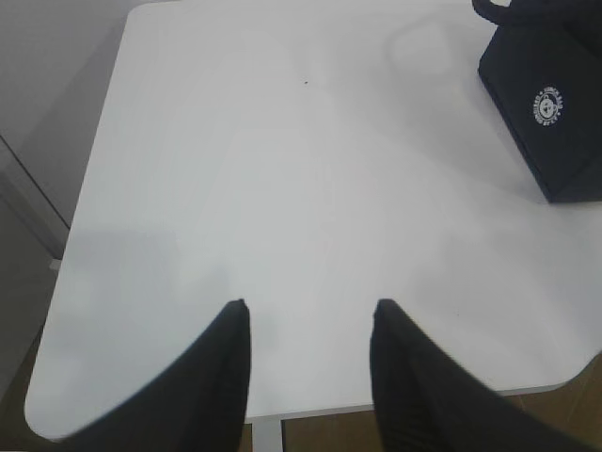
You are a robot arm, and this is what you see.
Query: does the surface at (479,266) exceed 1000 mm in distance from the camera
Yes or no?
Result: No.
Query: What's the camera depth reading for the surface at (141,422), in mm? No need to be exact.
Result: 68 mm.
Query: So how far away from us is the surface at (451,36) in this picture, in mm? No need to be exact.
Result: 612 mm.
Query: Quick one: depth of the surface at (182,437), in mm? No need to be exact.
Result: 64 mm.
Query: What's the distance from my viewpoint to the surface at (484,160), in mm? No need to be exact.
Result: 476 mm.
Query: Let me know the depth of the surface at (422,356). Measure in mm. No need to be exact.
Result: 88 mm.
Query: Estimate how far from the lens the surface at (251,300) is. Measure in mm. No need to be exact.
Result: 387 mm.
